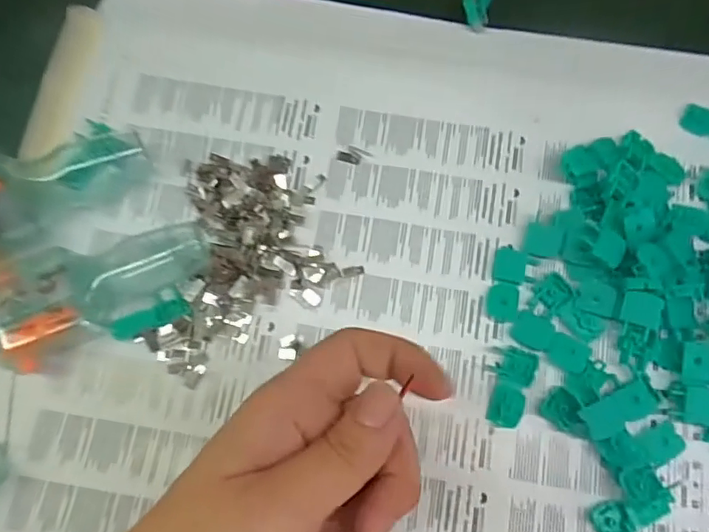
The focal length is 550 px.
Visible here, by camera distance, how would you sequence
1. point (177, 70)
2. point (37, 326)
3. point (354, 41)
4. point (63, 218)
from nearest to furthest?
1. point (37, 326)
2. point (63, 218)
3. point (177, 70)
4. point (354, 41)

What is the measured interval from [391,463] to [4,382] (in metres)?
0.226

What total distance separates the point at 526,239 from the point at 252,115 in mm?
185

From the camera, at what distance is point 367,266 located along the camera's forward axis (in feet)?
1.052

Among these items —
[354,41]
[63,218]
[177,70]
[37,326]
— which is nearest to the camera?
[37,326]

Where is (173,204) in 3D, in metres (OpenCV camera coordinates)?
(-0.109, -0.037, 0.331)

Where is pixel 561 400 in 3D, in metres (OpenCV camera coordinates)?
(0.113, 0.073, 0.299)

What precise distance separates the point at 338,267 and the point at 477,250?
83 millimetres

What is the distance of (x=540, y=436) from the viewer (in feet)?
0.981

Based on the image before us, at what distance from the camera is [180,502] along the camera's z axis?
0.187 meters

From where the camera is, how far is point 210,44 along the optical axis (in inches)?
14.59

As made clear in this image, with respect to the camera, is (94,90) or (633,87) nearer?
(94,90)

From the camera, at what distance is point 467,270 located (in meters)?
0.322

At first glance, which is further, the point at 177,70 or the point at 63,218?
the point at 177,70

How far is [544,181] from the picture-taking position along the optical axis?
13.12 inches

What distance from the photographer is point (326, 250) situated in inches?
12.70

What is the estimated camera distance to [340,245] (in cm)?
32.3

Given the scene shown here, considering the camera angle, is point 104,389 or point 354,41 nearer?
point 104,389

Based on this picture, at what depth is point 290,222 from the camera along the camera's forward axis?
1.066ft

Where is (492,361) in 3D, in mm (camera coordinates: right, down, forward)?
(78, 54, 307)

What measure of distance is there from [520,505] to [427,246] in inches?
5.90

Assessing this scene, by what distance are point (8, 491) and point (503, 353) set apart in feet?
0.901

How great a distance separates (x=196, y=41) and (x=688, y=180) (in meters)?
0.327
